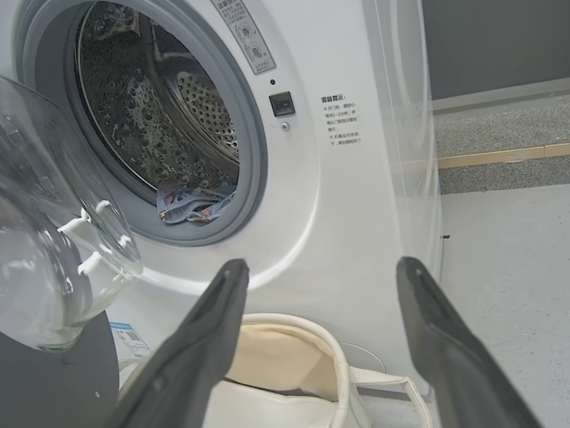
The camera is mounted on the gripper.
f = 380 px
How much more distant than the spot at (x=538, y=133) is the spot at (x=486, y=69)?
25.4 cm
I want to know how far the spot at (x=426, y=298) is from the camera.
9.0 cm
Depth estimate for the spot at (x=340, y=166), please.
40.7 cm
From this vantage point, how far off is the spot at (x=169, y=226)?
63.8 cm
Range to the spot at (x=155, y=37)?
91.6 cm
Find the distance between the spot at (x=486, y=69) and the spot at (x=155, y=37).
107.0 cm
